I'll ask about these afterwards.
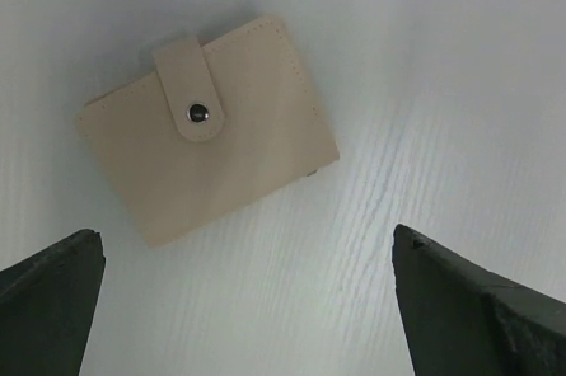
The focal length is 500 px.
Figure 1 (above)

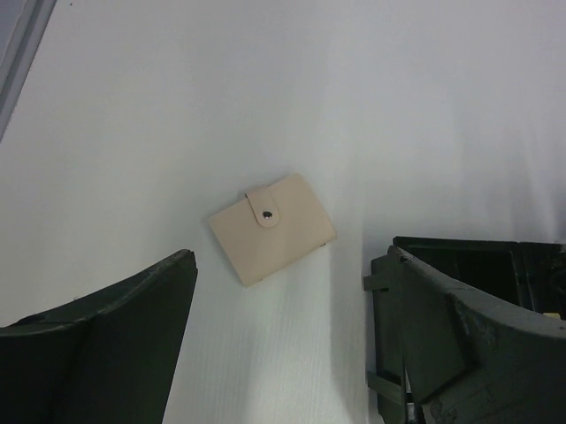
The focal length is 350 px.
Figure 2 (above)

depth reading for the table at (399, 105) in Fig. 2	0.42 m
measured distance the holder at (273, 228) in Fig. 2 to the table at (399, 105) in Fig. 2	0.22 m
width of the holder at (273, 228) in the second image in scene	0.11 m
